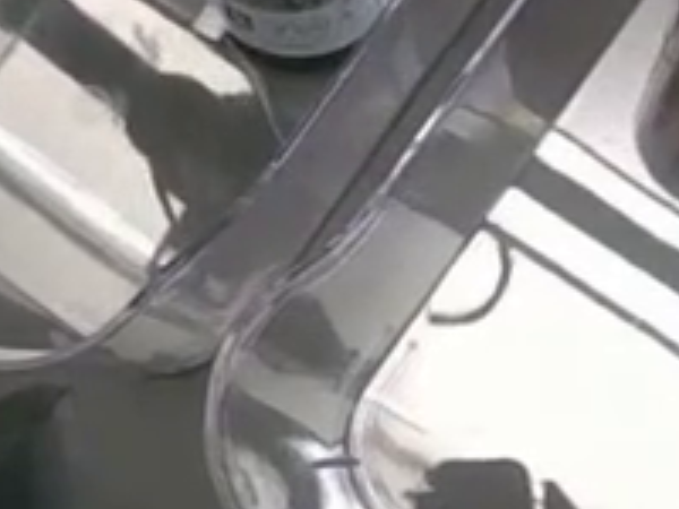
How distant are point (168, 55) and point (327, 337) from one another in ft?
0.312

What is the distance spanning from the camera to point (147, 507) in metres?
0.289

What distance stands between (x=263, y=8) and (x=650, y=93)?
108 mm

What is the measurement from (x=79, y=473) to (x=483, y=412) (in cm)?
10.8

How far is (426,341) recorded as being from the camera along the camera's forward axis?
0.952 feet

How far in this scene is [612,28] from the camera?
11.99 inches

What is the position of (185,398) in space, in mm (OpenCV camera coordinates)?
(-42, 38, 294)

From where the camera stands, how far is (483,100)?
0.304 m

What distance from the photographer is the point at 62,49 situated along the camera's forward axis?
321mm

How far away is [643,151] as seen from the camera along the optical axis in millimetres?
296

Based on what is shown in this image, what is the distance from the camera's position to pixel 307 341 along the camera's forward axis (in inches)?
11.54

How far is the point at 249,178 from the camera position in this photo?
30.7 cm

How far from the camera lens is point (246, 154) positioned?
1.013ft

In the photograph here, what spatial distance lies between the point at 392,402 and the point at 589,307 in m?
0.057

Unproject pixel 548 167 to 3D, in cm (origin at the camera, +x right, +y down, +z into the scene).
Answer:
(5.6, -2.4, 29.7)

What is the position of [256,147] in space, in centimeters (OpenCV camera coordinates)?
(-2.4, -3.0, 30.9)

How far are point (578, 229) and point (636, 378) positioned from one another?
0.137ft
